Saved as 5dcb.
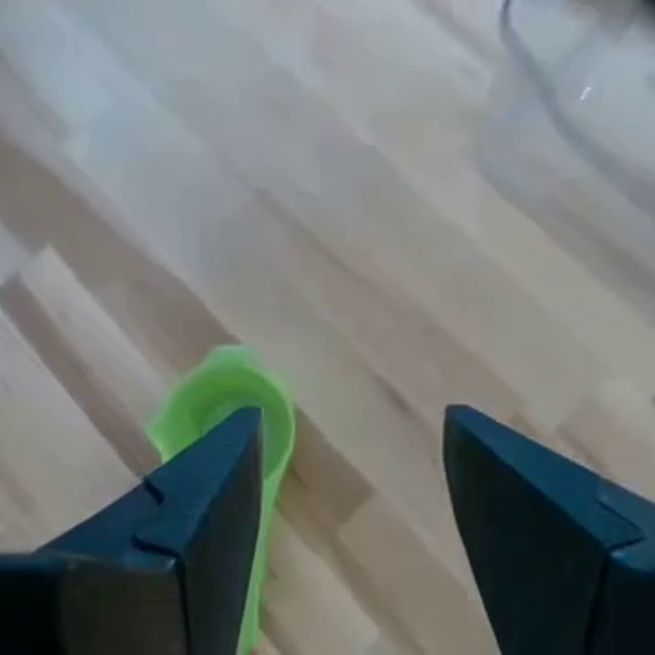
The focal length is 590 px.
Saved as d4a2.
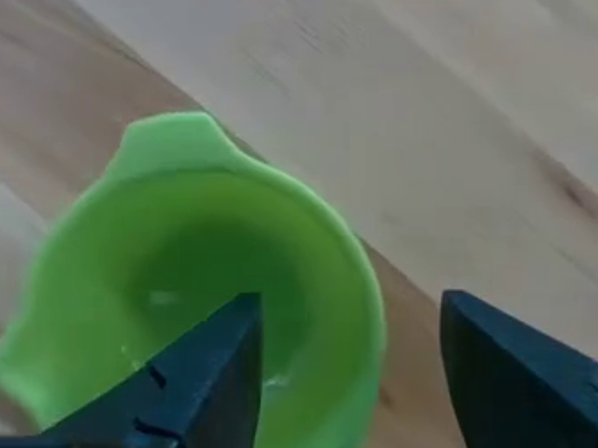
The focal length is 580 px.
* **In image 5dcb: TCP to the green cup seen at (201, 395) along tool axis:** 0.176 m
